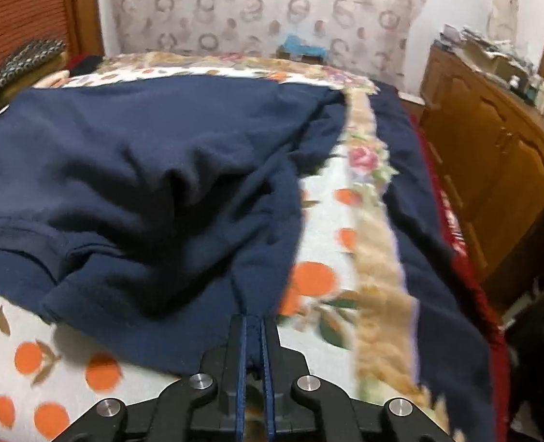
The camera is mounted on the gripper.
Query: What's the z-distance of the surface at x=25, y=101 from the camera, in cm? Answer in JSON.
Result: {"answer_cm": 26.6}
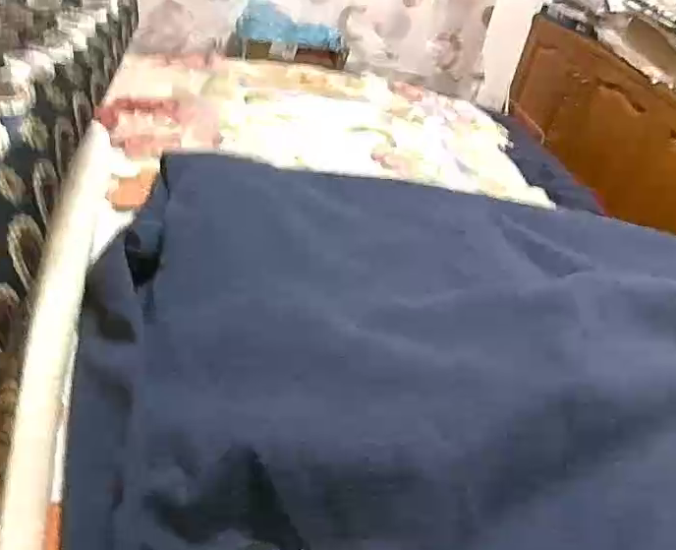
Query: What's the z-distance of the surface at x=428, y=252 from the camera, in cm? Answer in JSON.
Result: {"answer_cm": 23.1}
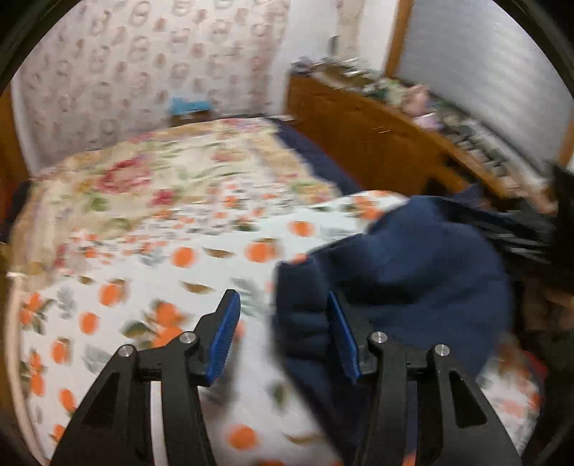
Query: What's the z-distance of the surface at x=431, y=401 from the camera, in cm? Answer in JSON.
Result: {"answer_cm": 4.6}
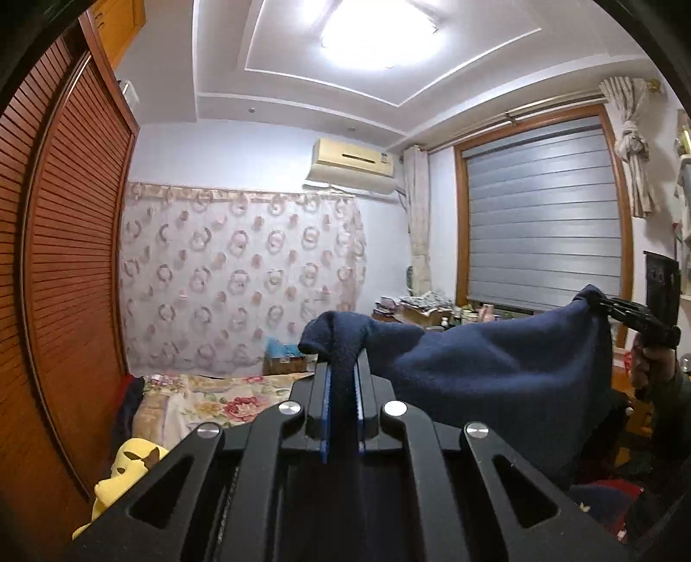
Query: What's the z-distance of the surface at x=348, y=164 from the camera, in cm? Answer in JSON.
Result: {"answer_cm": 218.1}
